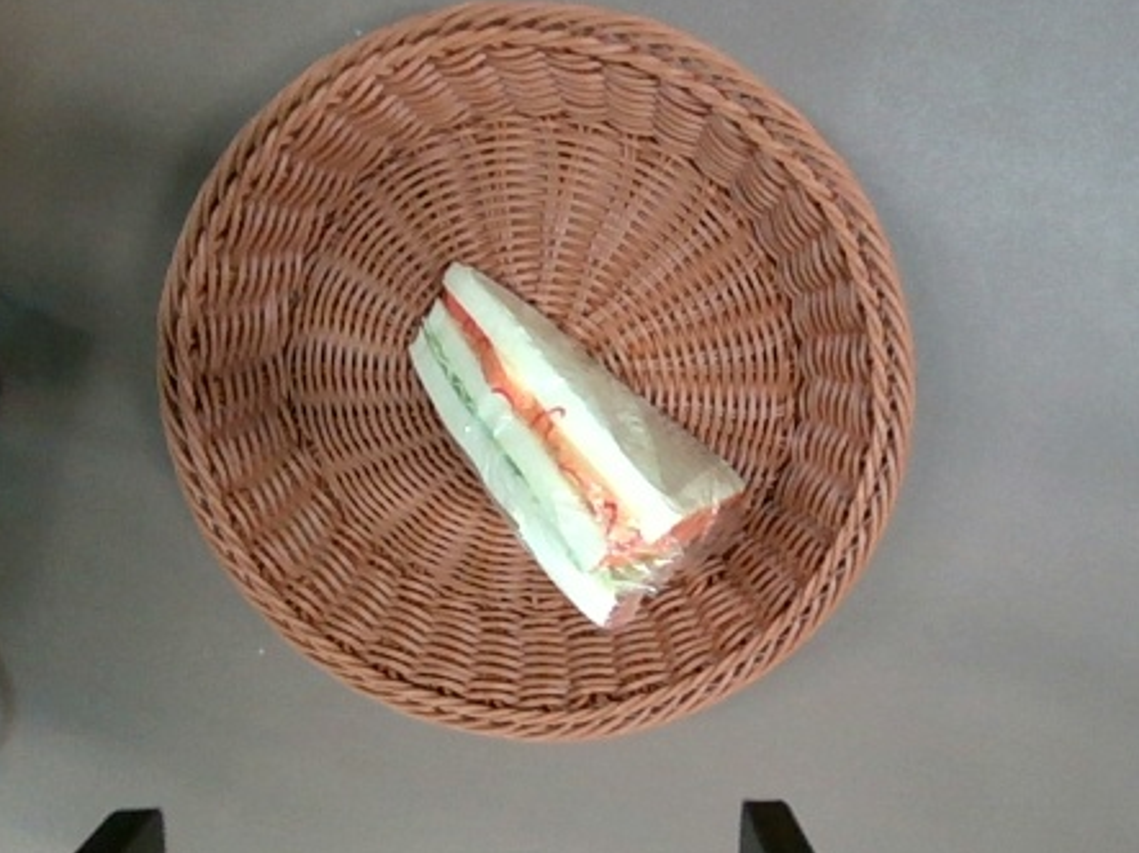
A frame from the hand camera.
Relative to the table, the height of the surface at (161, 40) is 0.0 cm.
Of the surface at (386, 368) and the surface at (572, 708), the surface at (572, 708) is higher.
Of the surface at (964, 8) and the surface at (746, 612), the surface at (964, 8) is lower.
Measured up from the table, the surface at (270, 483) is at 3.2 cm.
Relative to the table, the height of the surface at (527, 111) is 1.8 cm.
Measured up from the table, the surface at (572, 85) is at 3.3 cm.
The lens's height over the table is 42.5 cm.
